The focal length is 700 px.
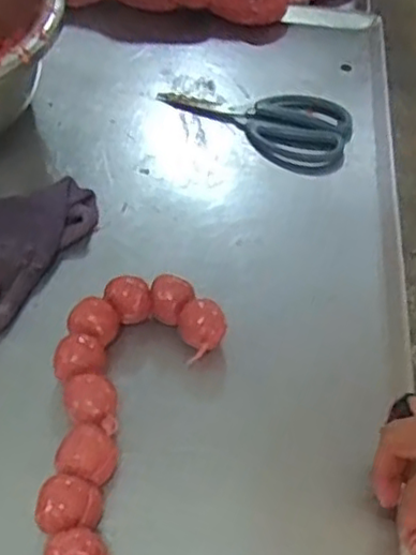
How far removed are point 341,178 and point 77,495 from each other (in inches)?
14.92

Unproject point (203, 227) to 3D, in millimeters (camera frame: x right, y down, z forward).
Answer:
(-4, -43, 615)

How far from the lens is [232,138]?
2.235ft

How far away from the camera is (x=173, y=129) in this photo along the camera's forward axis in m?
0.691

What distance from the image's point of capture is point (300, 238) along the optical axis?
0.610m

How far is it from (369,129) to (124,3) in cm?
32.1

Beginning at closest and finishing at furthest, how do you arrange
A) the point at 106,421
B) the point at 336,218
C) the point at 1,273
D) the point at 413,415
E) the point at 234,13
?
the point at 413,415 < the point at 106,421 < the point at 1,273 < the point at 336,218 < the point at 234,13

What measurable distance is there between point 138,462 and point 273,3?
1.857 ft

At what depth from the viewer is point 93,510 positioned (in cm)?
42.5

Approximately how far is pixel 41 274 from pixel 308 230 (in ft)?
0.747

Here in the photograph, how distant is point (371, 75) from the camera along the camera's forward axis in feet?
2.505

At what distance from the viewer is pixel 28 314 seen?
539 millimetres

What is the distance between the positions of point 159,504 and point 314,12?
59.6 cm

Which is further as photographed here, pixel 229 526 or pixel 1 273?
pixel 1 273

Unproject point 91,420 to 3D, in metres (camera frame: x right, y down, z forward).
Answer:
(-0.074, 0.092, 0.452)

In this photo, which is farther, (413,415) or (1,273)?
(1,273)

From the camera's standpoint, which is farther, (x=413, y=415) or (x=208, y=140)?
(x=208, y=140)

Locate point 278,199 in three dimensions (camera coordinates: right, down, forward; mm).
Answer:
(64, -69, 635)

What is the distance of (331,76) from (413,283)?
999 mm

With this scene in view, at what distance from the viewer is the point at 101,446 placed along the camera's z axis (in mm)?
440

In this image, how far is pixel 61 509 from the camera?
1.350 feet

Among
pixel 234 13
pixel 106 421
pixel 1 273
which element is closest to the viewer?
pixel 106 421

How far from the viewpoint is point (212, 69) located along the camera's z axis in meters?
0.733
